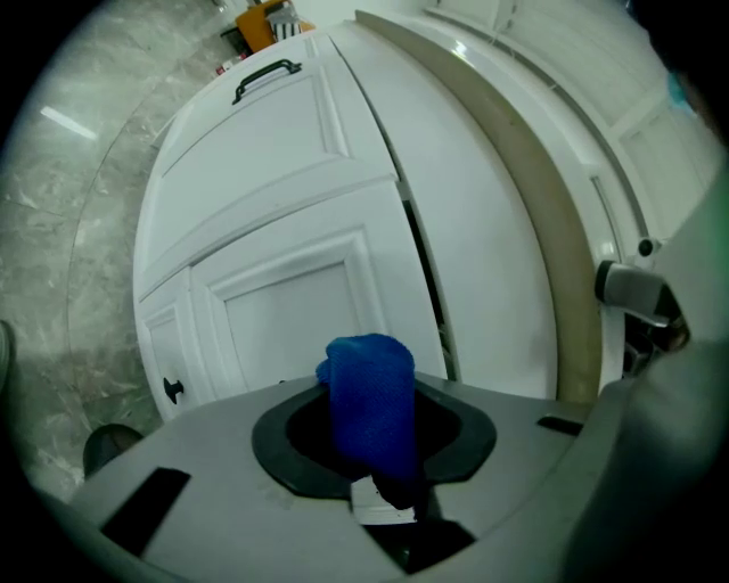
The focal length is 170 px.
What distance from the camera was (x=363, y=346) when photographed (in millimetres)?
81

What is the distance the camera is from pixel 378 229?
0.112 m

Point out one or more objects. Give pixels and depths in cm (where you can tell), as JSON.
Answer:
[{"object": "knob", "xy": [171, 391]}, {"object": "blue cloth", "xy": [369, 393], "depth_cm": 7.0}]

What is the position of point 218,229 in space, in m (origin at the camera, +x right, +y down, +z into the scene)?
(-0.147, -0.061, 0.133)

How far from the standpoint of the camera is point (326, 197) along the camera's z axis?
0.389ft

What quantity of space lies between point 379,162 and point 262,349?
0.590 feet

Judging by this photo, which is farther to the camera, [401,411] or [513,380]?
[513,380]

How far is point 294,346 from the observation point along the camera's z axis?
12.6 centimetres

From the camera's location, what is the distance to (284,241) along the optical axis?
4.77 inches

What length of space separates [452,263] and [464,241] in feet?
0.059

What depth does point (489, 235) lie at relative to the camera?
0.105m

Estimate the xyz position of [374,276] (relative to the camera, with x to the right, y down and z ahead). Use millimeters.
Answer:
(4, -10, 112)

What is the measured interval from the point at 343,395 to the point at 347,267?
0.260 feet

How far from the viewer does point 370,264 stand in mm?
112

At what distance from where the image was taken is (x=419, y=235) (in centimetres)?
11.6

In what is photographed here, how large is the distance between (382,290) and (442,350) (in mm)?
57

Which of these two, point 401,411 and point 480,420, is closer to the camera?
point 480,420

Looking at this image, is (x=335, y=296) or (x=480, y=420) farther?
(x=335, y=296)
